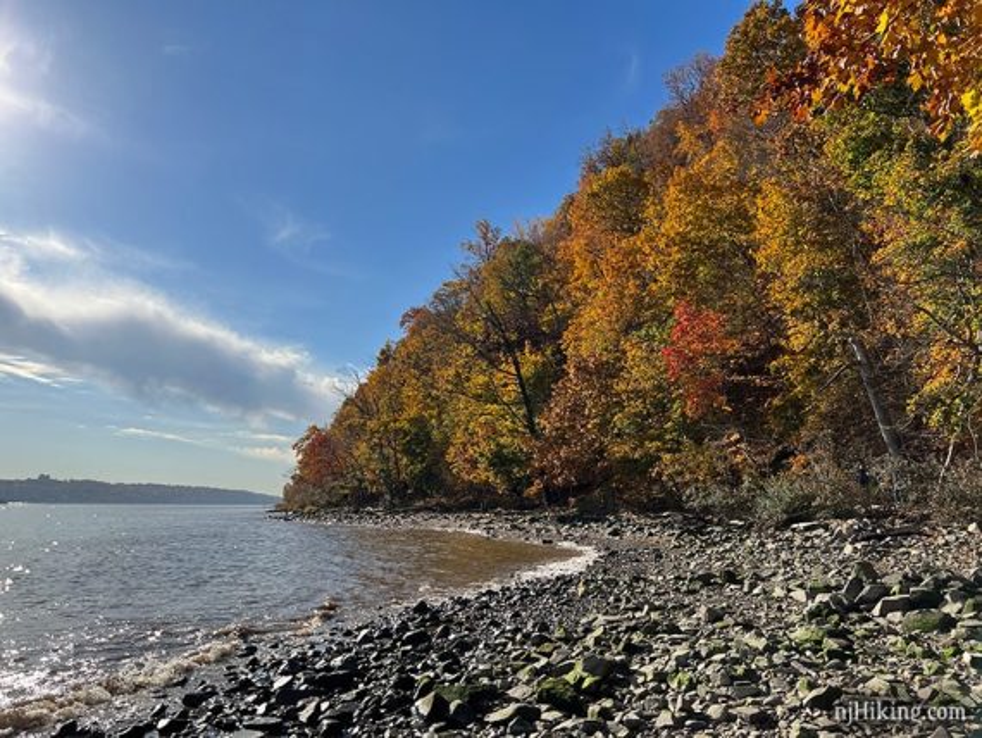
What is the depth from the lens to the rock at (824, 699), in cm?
604.7
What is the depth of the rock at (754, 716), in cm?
595.7
